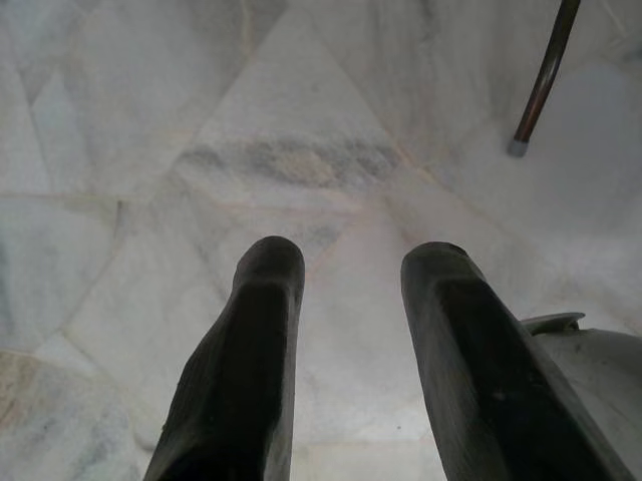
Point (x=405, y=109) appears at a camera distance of 58.9 centimeters.
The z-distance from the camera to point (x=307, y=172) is 61.4 centimeters.
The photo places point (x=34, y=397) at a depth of 70.1 centimeters.
